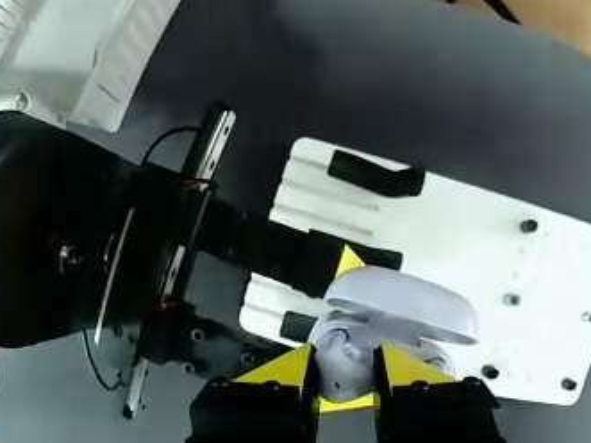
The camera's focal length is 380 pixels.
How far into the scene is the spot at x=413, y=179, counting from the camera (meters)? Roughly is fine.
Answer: 0.25 m.
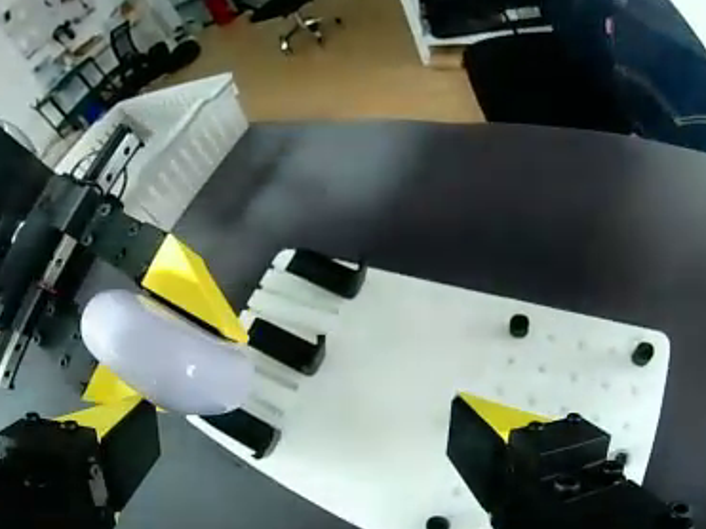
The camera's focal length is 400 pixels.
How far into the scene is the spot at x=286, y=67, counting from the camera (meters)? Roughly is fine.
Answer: 2.43 m.
